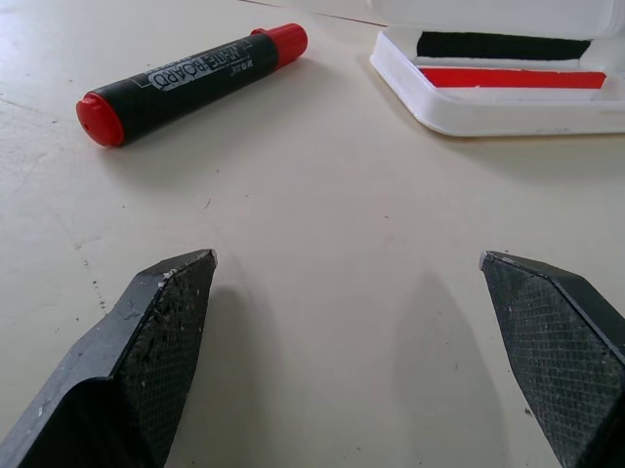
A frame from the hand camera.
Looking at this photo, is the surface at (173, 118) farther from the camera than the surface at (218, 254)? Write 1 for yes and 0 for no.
1
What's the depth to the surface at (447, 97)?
Approx. 159 mm
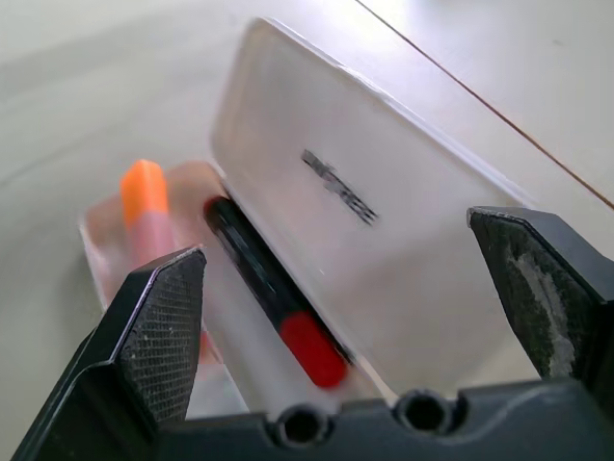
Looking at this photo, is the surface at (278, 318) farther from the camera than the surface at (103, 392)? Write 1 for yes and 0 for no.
1
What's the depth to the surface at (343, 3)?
Approx. 417 mm
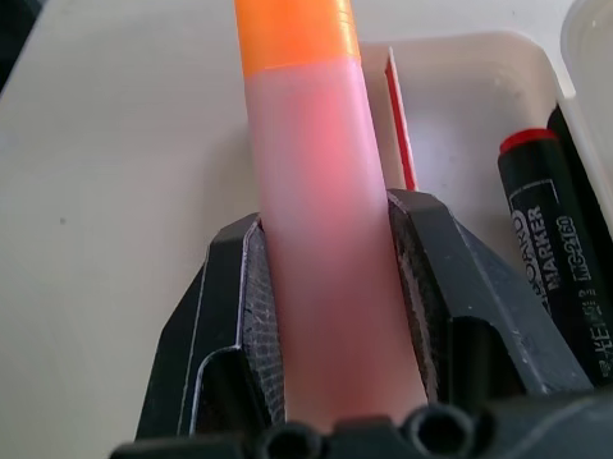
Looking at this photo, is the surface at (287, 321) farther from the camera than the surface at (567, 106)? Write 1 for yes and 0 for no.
0
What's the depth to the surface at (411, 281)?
Approx. 85 mm
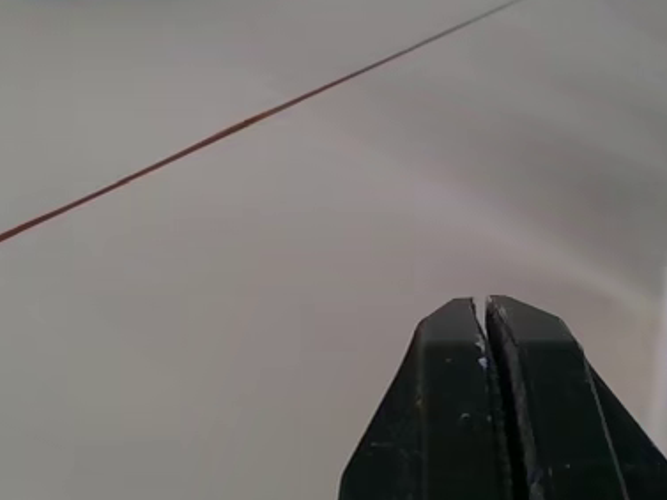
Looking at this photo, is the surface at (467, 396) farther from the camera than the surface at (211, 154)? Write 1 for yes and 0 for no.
0
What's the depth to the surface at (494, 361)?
Approx. 76 mm
